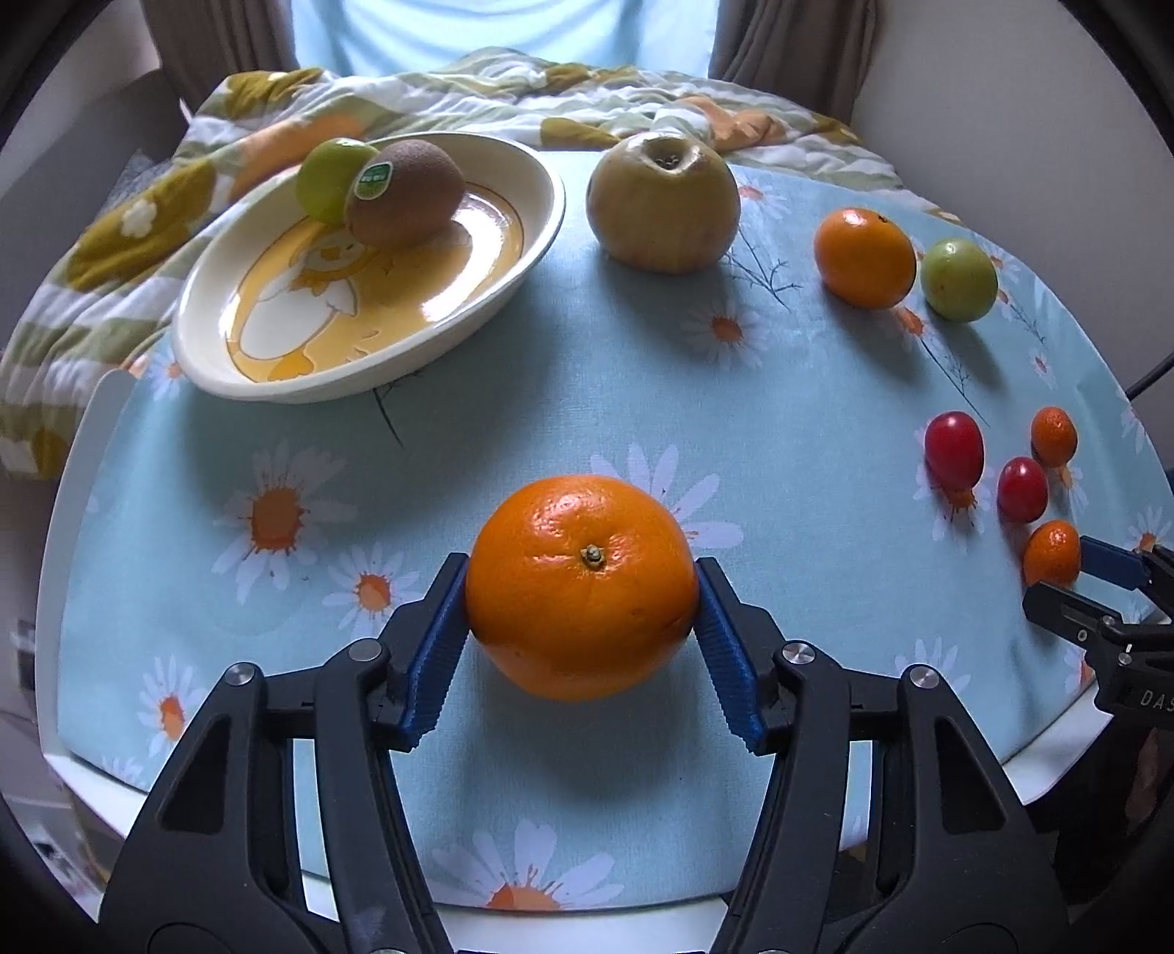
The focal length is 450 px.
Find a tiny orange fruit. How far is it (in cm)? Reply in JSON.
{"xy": [580, 584], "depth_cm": 9.0}
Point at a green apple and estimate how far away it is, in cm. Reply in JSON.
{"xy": [328, 173], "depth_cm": 17.5}
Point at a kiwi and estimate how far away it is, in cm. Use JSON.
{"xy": [409, 190], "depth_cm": 16.9}
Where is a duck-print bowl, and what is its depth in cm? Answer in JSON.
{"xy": [291, 312], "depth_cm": 17.8}
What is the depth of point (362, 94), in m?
0.546
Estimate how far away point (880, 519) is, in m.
0.148
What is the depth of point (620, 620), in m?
0.088
